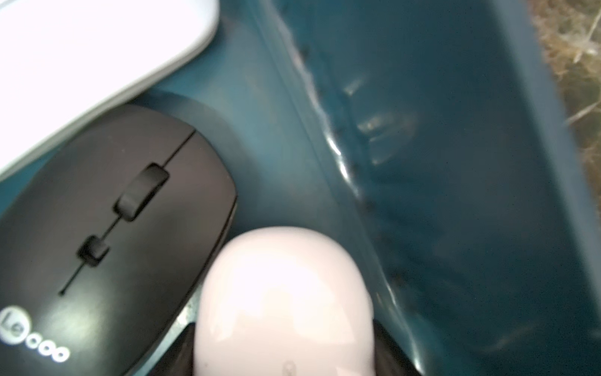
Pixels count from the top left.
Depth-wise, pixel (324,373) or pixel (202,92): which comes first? pixel (324,373)
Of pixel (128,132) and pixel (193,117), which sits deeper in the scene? pixel (193,117)
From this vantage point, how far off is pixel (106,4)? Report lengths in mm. 68
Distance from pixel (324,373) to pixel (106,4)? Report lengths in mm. 115
